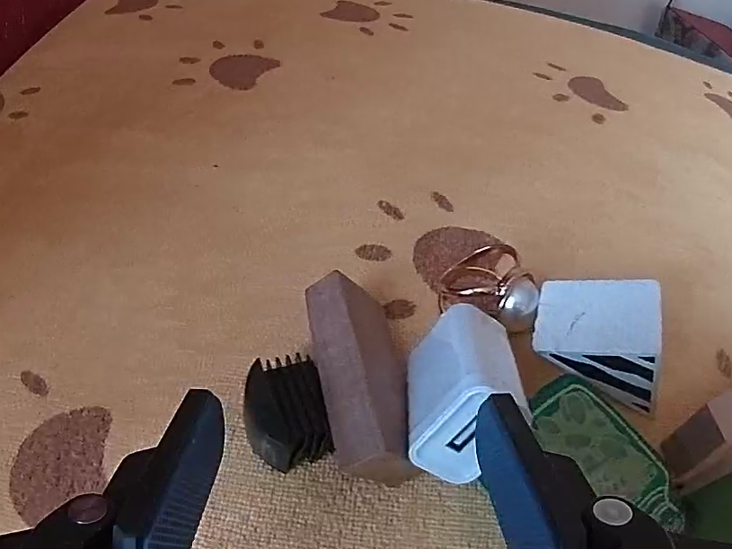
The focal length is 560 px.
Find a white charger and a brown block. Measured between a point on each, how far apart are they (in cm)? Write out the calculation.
White charger: pixel (463, 364), depth ≈ 13.4 cm
Brown block: pixel (363, 376), depth ≈ 14.1 cm
Offset in the image plane ≈ 2.5 cm
Depth offset = 14.1 − 13.4 = 0.7 cm
Straight-line distance = √(offset in the image plane² + depth offset²) = √(2.5² + 0.7²) = 2.6 cm
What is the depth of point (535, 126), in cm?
28.3
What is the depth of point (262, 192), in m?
0.227
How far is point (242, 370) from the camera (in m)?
0.169
